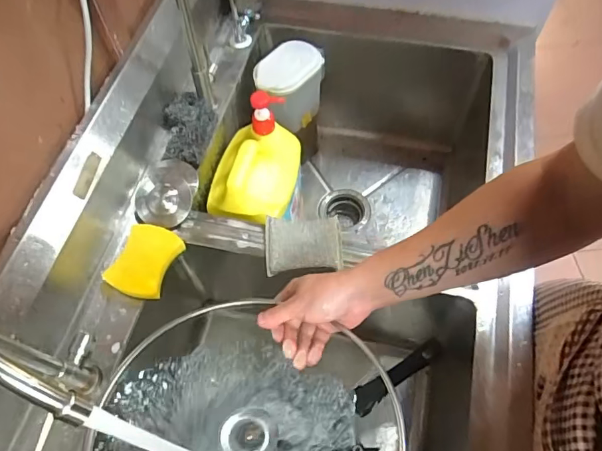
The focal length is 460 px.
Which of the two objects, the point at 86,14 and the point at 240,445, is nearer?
the point at 240,445

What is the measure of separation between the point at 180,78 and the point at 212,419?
597 millimetres

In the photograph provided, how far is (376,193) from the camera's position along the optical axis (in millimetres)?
1036

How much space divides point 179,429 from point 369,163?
0.75 meters

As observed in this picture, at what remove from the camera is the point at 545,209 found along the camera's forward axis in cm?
42.2

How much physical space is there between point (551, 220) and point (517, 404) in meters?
0.26

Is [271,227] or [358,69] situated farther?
[358,69]

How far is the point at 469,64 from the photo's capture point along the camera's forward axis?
1029 mm

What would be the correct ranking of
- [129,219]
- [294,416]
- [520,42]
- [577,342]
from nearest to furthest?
[577,342] → [294,416] → [129,219] → [520,42]

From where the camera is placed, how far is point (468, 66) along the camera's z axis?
1.04 m

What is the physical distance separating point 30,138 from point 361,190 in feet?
2.15

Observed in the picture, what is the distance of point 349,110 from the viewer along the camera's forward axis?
1.11 metres

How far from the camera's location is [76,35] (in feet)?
2.05

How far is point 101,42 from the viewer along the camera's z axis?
670 millimetres

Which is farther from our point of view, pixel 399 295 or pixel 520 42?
pixel 520 42

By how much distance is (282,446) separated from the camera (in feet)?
1.50

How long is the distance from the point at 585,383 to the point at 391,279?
0.20m

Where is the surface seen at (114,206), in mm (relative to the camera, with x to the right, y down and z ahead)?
(-285, -28, 705)

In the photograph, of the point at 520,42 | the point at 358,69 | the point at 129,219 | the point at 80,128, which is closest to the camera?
the point at 80,128

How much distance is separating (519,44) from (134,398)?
2.777 feet

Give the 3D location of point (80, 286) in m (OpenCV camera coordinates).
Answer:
(-0.311, 0.086, 0.646)

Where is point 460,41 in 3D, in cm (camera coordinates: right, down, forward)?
(29.7, -34.1, 87.2)

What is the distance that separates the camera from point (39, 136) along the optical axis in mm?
596
